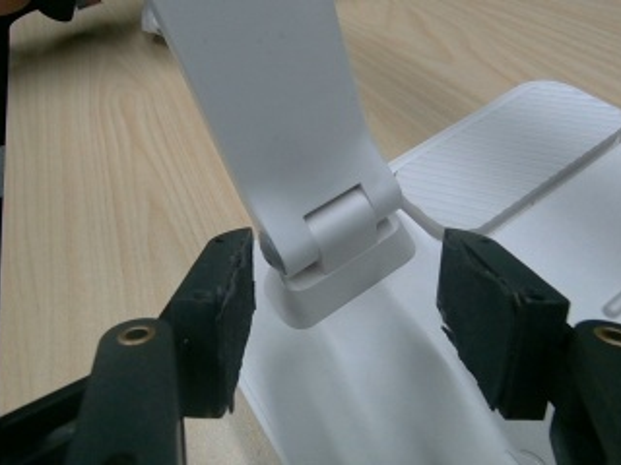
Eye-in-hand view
> The surface at (109,72) farther than the hinge at (336,233) by?
1) 12.8 in
2) 6.6 in
3) 3.4 in
2
> The surface at (303,117) vs the surface at (488,70), which is nearer the lens?
1) the surface at (488,70)
2) the surface at (303,117)
2
> Which is closer to where the photo was taken from, the surface at (86,41) or the surface at (315,140)?
1) the surface at (86,41)
2) the surface at (315,140)
2
> Length of the straight line joining the surface at (303,117) and the hinge at (336,233)?
1) 2.9 in
2) 0.7 in
3) 1.2 in
4) 1.8 in
3
> How far from the camera would you say the surface at (61,134) is?
1) 9.2 in
2) 5.6 in
1
